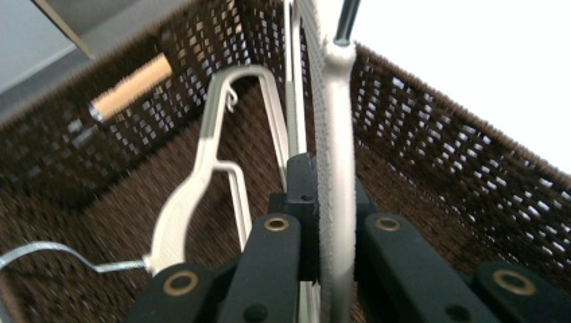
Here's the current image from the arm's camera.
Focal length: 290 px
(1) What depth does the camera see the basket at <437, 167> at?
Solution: 9.4 inches.
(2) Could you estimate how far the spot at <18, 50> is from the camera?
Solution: 41.6 inches.
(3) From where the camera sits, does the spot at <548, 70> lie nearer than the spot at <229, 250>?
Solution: No.
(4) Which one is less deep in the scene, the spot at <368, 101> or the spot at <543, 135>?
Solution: The spot at <368, 101>.
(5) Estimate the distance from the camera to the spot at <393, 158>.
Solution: 11.0 inches.
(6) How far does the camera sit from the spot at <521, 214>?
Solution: 7.9 inches.
